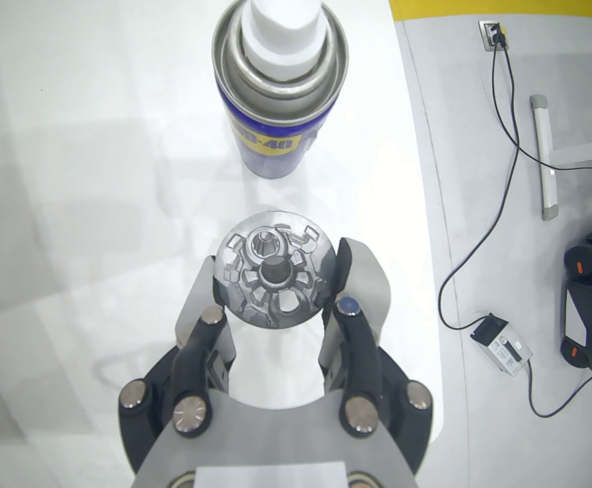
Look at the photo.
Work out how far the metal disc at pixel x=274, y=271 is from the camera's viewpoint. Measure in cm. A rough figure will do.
Roughly 10cm
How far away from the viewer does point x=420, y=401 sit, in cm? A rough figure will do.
Roughly 7cm
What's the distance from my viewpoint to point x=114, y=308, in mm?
Roughly 163mm
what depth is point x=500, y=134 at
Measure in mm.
Roughly 817mm
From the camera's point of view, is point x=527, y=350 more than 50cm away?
Yes
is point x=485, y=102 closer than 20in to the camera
No
